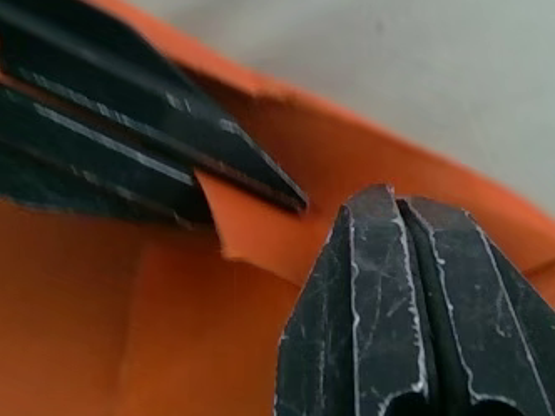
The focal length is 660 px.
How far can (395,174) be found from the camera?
112mm

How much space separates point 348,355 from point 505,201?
0.056 metres

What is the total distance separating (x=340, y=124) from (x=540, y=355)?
61mm

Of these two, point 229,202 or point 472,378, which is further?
point 229,202

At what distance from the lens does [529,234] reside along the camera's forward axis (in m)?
0.102

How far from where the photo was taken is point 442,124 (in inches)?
4.60

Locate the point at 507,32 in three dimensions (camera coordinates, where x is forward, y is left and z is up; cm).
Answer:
(12.4, -4.6, 3.5)

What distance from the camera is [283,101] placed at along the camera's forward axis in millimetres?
120

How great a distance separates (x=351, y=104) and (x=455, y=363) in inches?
2.76

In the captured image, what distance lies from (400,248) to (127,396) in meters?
0.052

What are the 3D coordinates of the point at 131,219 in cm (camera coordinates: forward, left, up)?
(10.5, 2.2, -0.2)

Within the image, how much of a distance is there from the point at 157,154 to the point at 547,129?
0.068 metres

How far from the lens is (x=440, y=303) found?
0.216 feet

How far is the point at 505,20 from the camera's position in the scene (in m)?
0.126

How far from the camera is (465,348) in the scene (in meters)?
0.061

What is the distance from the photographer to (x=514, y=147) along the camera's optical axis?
112mm

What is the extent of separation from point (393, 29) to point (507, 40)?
2.3cm

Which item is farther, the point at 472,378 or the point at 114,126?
the point at 114,126

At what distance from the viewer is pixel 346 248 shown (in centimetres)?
7.4

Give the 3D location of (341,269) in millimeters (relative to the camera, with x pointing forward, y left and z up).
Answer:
(72, -7, -7)

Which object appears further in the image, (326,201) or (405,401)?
(326,201)
